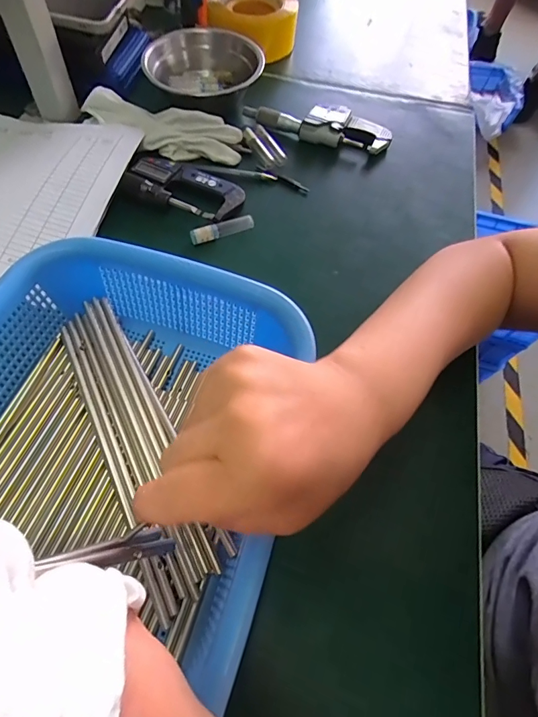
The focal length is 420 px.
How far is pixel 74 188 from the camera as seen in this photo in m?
0.368

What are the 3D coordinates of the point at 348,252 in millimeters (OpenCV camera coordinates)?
(72, -98, 388)

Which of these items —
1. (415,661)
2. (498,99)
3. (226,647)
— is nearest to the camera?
(226,647)

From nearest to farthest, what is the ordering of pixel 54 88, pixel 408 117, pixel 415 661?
pixel 415 661, pixel 54 88, pixel 408 117

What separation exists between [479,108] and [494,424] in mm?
1114

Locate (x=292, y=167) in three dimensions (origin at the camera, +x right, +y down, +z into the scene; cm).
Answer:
(2.4, -20.0, 43.3)

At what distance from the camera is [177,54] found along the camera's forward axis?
17.04 inches

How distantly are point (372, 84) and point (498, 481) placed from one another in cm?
46.2

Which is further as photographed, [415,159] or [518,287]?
[415,159]

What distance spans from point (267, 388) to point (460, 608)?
0.218 meters

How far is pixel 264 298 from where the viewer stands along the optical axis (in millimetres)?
272

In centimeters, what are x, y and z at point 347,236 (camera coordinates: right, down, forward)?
(7.3, -11.5, 39.6)

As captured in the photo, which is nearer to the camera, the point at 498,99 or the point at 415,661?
the point at 415,661

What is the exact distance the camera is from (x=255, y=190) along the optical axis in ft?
1.327

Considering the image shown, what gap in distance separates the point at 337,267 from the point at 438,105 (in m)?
0.290

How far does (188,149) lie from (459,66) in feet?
1.262

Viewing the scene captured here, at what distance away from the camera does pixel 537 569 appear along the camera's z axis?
0.322 meters

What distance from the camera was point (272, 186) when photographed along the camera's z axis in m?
0.414

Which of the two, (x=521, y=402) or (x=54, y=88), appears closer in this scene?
(x=54, y=88)

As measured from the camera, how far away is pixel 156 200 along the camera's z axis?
15.01 inches

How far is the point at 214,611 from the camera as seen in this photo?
0.251 metres

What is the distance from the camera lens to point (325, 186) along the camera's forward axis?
0.423 metres

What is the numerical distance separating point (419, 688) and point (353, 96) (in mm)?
551
